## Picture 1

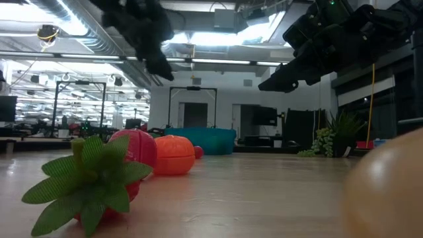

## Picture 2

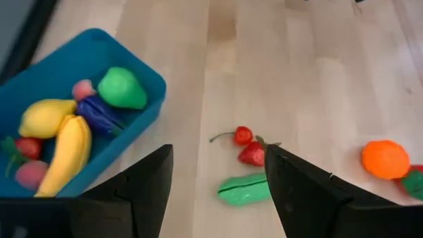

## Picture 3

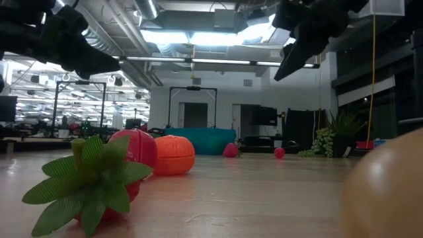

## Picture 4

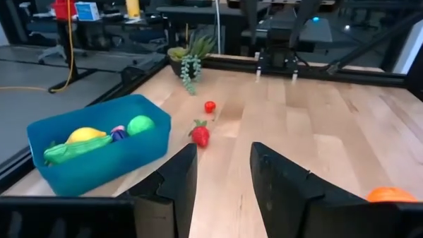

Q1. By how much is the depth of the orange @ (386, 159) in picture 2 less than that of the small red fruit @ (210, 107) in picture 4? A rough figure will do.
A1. 205 mm.

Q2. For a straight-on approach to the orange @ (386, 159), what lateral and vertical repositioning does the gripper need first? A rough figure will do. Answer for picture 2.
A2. 226 mm to the right, 96 mm down.

